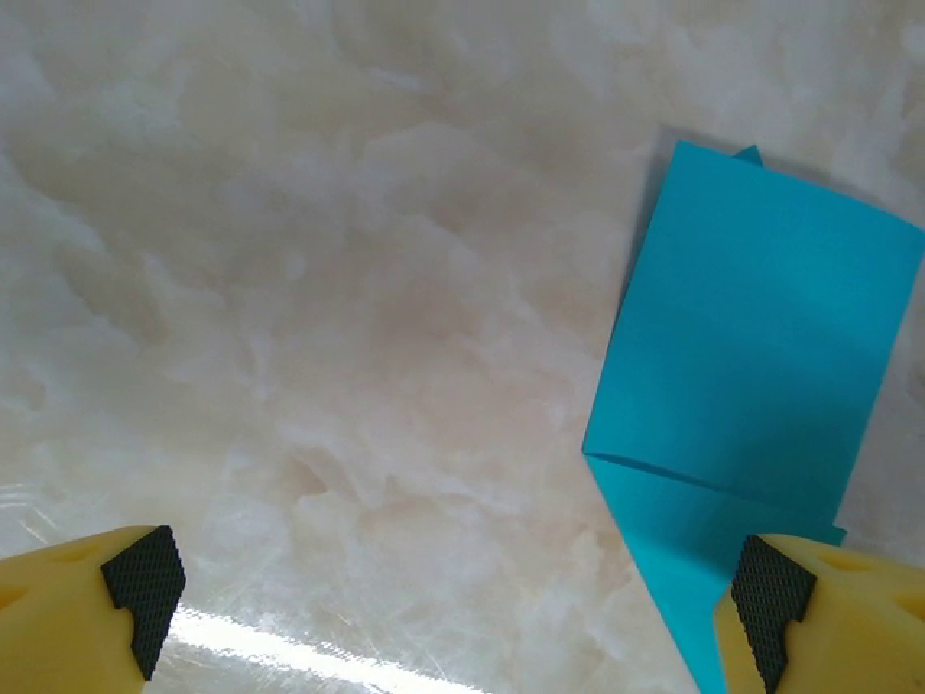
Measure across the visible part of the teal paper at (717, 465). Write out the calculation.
Physical size: about 15.5 cm
Edges: (671, 630), (799, 181)
Size in the image = sqrt((799 - 671)^2 + (630 - 181)^2) = 467 px
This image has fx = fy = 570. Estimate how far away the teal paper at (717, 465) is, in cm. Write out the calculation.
Distance = focal length * physical size / size in the image = 570 * 15.5 / 467 = 18.9 cm
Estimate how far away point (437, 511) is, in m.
0.161
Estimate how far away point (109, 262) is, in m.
0.133
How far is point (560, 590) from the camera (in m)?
0.175
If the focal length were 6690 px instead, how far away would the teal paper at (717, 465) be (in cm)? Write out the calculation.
Distance = focal length * physical size / size in the image = 6690 * 15.5 / 467 = 222.0 cm
